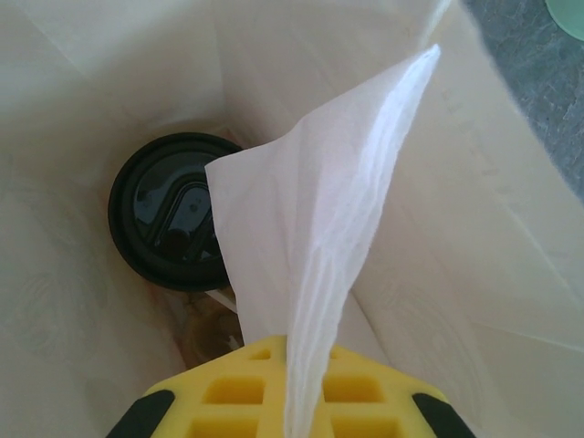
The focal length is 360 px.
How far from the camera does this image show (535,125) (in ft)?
1.200

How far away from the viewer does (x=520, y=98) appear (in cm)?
36.7

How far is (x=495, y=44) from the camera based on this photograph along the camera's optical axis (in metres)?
0.371

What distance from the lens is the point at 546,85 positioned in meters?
0.373

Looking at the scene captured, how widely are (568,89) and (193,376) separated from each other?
47.0 cm

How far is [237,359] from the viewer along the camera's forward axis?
0.076 meters

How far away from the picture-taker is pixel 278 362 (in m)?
0.074

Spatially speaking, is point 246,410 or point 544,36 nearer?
point 246,410

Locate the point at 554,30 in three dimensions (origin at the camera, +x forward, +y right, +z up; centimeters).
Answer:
(38.2, 28.6, 20.3)

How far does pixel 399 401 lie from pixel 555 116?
427mm

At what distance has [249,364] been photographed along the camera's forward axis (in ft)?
0.242

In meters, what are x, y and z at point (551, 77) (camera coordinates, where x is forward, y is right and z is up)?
(0.375, 0.278, 0.151)

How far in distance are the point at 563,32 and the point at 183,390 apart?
50.5 cm

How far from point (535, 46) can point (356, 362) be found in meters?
0.446

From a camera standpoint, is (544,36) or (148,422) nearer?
(148,422)

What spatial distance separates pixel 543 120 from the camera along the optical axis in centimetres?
36.7

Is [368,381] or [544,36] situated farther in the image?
[544,36]
